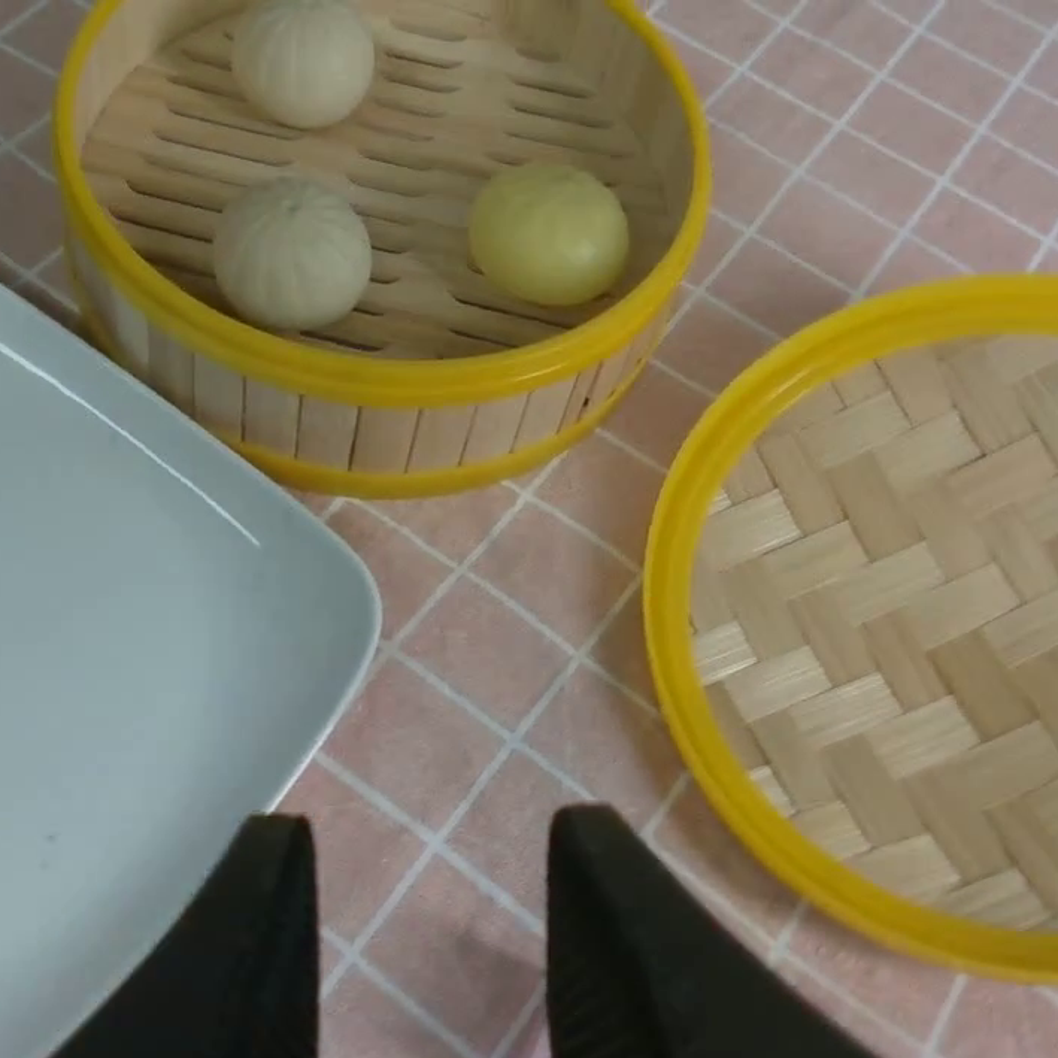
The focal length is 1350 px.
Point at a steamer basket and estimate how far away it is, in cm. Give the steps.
Location: (417, 400)
Edge pixels: (66, 248), (694, 248)
Size in pixels = 694 − 66 = 628 px
Physical size ≈ 20.7 cm
Distance = focal length × physical size ÷ size in pixels = 1350 × 20.7 ÷ 628 = 44.5 cm
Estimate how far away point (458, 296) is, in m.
0.475
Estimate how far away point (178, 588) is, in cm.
43.4
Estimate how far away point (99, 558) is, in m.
0.436
